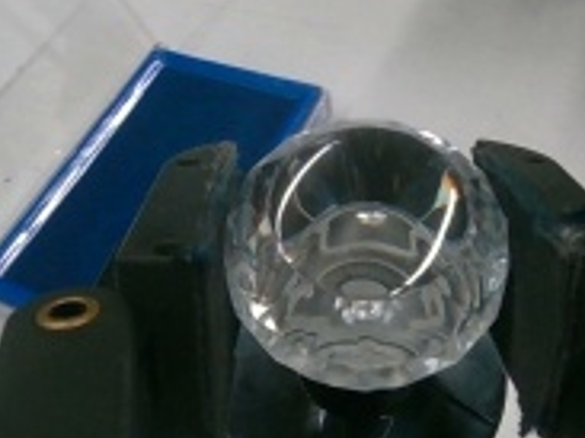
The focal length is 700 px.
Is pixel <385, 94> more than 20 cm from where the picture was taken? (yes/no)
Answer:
yes
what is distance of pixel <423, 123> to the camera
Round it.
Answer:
29 cm
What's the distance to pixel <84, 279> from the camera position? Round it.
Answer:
25 cm
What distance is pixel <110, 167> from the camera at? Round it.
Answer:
28 cm
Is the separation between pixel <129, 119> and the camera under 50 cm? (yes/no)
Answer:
yes
